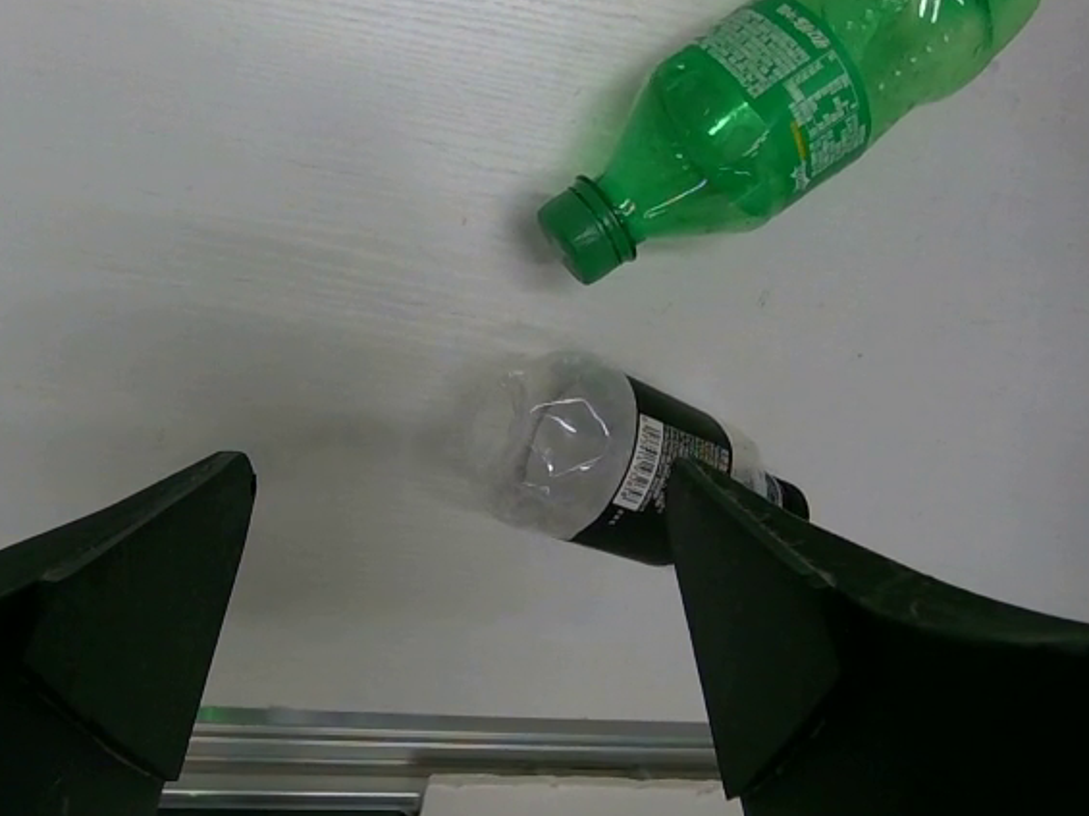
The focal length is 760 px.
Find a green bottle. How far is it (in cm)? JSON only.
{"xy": [785, 93], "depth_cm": 21.2}
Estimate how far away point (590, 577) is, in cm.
32.2
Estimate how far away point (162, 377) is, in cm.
26.5
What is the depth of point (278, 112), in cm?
24.5
